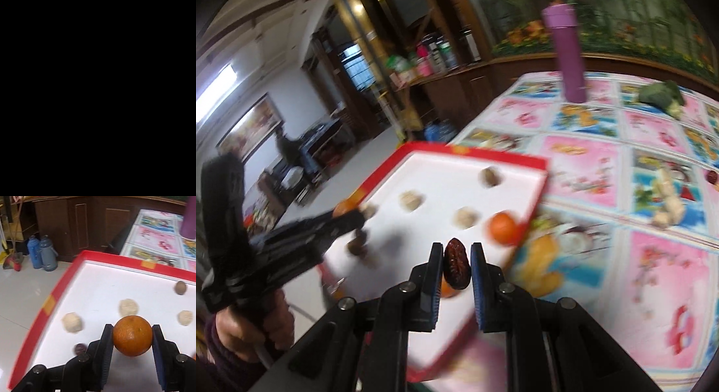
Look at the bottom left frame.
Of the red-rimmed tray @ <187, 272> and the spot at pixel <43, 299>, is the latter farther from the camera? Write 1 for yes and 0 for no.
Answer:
1
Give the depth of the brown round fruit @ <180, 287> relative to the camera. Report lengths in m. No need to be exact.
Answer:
0.23 m.
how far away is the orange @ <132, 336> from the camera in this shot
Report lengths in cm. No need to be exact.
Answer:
10 cm.
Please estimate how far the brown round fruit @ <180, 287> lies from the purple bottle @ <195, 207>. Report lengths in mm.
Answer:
321 mm.
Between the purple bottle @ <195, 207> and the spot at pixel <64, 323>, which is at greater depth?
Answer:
The purple bottle @ <195, 207>.
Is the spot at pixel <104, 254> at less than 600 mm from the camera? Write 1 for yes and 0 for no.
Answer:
1
